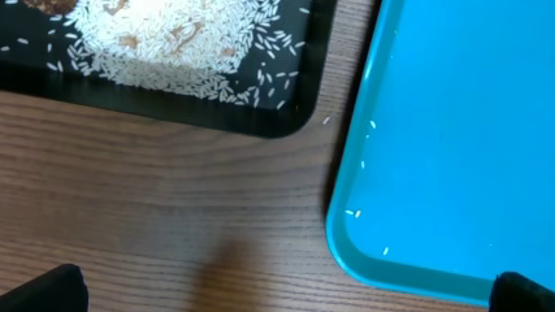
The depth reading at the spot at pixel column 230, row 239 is 30.5cm.
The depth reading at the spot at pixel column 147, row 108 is 26.3cm.
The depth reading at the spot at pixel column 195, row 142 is 28.3cm.
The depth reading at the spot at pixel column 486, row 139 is 28.4cm.
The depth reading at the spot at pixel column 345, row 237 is 29.9cm.
